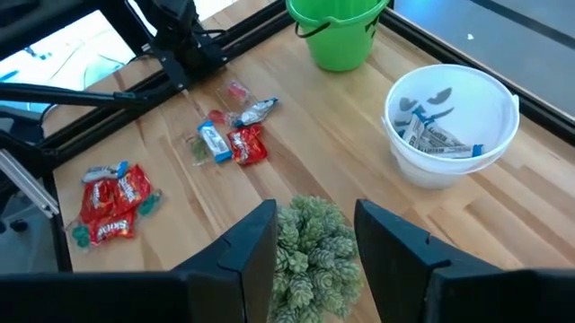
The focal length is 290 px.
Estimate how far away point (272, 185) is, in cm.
47.5
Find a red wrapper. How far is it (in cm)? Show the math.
Pixel: (248, 148)
Opposite edges: (231, 149), (260, 141)
Size in the image = sqrt((260 - 231)^2 + (149 - 141)^2) = 30 px
Real size ≈ 5.2 cm
Distance from the camera = focal length * real size / size in the image = 290 * 5.2 / 30 = 50.3 cm
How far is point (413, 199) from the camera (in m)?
0.42
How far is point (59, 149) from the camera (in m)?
0.59
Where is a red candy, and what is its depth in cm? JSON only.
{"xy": [96, 209], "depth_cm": 49.9}
